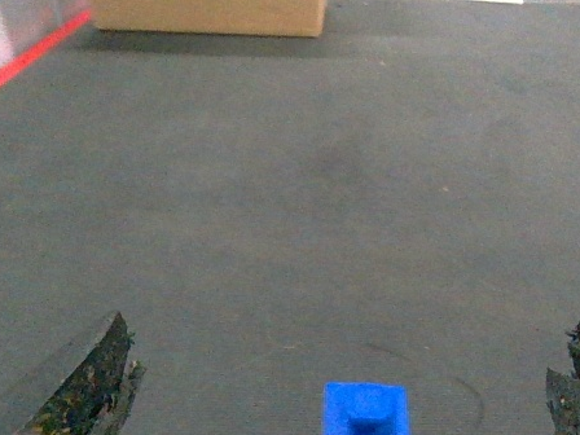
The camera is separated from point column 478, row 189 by 59 centimeters.
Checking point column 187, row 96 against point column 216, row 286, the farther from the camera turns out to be point column 187, row 96.
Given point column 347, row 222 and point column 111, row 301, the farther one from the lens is point column 347, row 222.
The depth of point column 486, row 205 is 57 centimeters.
